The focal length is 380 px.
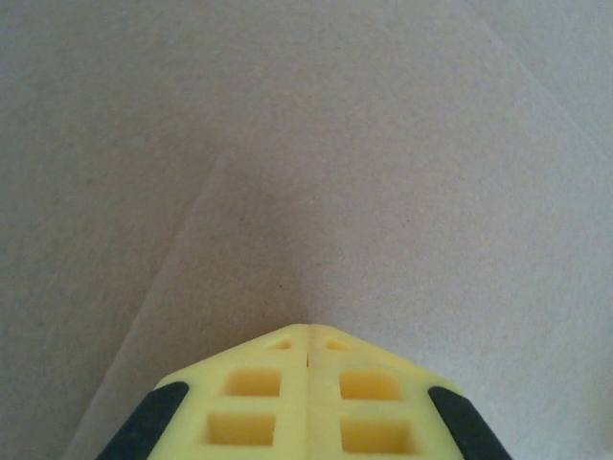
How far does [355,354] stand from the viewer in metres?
0.076

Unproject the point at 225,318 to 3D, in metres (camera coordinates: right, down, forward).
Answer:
(-0.018, 0.021, 0.087)

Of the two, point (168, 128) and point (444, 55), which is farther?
point (444, 55)

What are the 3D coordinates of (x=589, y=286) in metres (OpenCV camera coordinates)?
(0.110, 0.022, 0.143)

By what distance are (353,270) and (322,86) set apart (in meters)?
0.046

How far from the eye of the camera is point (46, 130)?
6.7cm

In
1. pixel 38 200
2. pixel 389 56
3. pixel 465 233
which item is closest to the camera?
pixel 38 200

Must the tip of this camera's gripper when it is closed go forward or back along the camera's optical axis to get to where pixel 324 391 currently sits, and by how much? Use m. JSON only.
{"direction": "back", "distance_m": 0.032}

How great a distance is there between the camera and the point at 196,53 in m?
0.074

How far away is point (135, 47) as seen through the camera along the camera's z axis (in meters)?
0.070

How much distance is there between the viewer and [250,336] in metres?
0.090

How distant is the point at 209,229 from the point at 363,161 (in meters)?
0.041

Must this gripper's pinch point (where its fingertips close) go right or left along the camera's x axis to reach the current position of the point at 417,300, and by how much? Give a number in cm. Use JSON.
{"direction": "right", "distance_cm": 3.1}

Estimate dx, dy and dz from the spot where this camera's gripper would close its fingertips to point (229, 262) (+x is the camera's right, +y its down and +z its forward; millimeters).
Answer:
(-18, -22, -10)

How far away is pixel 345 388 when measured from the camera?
2.85 inches

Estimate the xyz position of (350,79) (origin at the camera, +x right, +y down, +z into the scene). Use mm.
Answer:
(11, -35, 89)

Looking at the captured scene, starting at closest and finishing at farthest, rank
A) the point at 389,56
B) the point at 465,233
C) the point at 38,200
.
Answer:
the point at 38,200, the point at 389,56, the point at 465,233

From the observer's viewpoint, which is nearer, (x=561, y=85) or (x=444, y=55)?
(x=444, y=55)

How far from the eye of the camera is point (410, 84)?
9.6 centimetres

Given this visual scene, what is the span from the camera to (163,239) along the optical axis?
7.8cm

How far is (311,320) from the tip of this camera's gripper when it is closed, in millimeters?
6

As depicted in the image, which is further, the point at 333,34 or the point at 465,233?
the point at 465,233

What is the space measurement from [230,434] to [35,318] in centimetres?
4.4

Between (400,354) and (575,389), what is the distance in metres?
0.096

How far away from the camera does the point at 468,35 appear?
0.101m

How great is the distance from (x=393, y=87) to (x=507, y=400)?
0.116m

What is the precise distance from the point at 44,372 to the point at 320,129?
0.253 feet
